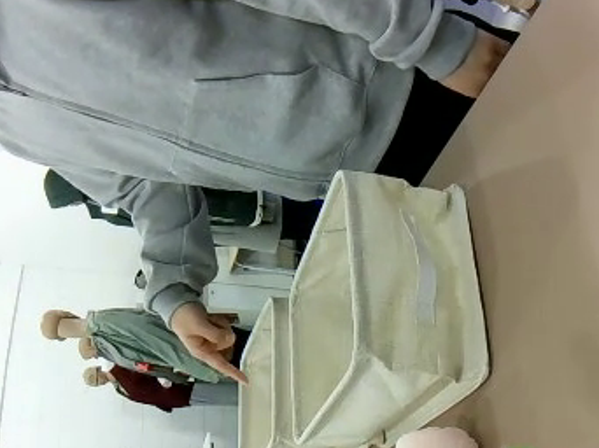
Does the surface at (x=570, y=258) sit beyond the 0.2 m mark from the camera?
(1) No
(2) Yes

(2)

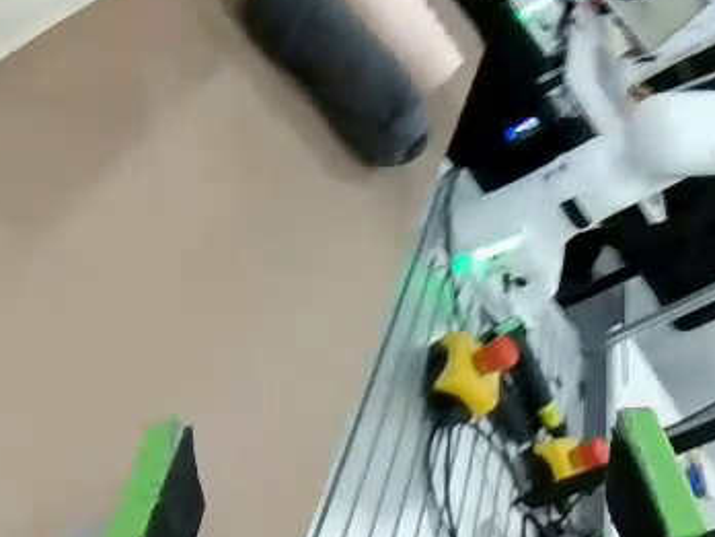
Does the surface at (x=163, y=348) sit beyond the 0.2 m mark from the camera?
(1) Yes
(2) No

(1)

